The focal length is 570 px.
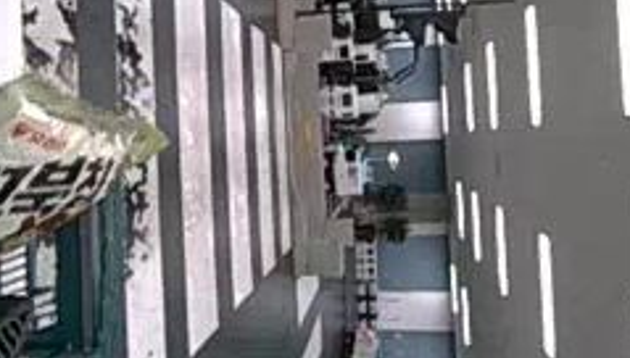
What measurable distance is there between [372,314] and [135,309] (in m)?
13.043

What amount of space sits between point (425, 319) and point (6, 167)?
15259 mm

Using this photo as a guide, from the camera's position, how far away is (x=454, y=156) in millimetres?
13472

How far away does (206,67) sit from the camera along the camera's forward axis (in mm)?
3637

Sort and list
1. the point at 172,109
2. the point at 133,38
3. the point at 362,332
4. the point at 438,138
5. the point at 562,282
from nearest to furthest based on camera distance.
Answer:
the point at 133,38
the point at 172,109
the point at 562,282
the point at 362,332
the point at 438,138

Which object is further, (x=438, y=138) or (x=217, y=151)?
(x=438, y=138)

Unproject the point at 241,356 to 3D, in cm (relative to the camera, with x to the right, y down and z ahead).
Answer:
(-55.7, 131.0, 431.0)

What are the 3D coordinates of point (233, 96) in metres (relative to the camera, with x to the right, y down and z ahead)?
(-0.623, -0.630, 4.263)

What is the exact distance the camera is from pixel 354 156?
9.603 meters

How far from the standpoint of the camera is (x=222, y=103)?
157.02 inches

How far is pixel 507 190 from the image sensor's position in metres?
7.958

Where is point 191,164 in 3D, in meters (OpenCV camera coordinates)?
(-0.727, -0.085, 3.296)

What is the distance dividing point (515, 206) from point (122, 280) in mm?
6121

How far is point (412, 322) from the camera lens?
1494.7 centimetres

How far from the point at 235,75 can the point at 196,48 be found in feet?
2.952

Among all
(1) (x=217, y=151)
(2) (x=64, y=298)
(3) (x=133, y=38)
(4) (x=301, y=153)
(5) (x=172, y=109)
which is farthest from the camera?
(4) (x=301, y=153)

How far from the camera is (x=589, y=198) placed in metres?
4.867

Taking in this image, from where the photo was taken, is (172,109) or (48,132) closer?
(48,132)

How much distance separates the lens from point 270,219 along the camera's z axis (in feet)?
17.843

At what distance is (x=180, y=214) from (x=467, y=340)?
1052.8 centimetres

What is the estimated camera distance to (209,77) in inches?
144.70

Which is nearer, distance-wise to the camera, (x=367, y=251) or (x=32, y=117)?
(x=32, y=117)

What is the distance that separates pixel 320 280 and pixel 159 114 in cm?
653.9
